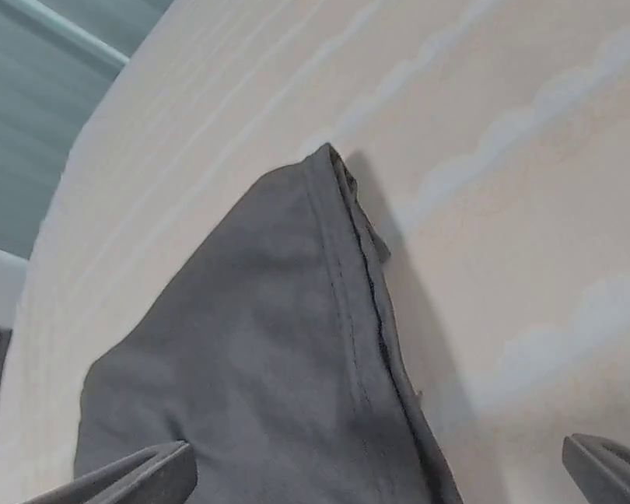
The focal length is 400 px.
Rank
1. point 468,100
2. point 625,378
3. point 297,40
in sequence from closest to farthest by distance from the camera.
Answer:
point 625,378 < point 468,100 < point 297,40

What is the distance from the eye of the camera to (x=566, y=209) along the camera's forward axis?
113 millimetres

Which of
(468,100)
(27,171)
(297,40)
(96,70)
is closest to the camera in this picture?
(468,100)

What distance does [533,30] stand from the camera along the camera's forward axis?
0.144m

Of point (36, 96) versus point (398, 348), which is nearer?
point (398, 348)

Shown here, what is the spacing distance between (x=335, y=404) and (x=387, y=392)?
0.024m

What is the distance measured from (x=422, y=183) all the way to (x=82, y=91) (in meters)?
1.878

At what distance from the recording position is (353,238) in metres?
0.154

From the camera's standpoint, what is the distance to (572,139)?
119 mm

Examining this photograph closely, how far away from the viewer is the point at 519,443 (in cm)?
10.1

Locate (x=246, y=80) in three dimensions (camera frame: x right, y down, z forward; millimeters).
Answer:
(-63, -150, 340)

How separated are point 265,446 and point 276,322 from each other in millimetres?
51

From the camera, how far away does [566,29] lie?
0.132m

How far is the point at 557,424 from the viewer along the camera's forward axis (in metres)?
0.095

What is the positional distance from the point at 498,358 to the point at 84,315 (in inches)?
19.10

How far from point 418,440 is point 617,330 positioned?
2.62 inches

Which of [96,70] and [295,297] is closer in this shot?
[295,297]

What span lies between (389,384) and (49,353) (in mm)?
619

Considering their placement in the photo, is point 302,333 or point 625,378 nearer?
point 625,378

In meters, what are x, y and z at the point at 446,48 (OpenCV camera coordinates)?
(0.063, -0.100, 0.177)

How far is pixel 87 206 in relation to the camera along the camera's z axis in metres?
0.680

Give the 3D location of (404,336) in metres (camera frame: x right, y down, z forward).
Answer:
(0.032, 0.031, 0.143)

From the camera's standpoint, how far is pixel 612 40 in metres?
0.116
